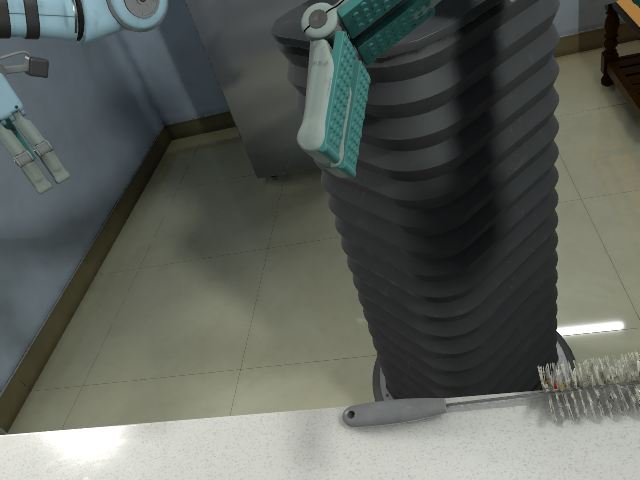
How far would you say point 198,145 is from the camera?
3.364 m

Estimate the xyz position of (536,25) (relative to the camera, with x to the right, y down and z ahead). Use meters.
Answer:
(0.303, -0.300, 0.757)

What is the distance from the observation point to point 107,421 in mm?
1872

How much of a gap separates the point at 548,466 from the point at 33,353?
2.126 m

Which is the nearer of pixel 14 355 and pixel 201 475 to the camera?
pixel 201 475

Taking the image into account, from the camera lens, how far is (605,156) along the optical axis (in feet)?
7.328

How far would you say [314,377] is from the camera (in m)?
1.778

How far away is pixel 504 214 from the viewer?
0.908 meters

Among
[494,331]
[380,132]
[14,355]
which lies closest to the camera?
[380,132]

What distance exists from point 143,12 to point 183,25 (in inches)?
99.73

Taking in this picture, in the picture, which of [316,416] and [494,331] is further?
[494,331]

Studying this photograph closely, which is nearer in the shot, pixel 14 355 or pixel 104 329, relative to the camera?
pixel 14 355

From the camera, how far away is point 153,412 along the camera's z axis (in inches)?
72.75

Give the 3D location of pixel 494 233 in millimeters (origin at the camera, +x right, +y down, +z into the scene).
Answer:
(290, -11, 898)

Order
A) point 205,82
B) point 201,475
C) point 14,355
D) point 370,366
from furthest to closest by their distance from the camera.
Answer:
point 205,82 > point 14,355 > point 370,366 > point 201,475

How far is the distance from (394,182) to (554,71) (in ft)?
1.026

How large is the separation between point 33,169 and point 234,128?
2.796m

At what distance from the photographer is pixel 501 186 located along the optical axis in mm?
859

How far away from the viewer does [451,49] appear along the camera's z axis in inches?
26.32

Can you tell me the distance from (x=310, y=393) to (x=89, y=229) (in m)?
1.479

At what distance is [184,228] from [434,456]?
2305mm

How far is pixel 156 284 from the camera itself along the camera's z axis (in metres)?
2.393

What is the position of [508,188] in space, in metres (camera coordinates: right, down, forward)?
(0.307, -0.084, 0.882)
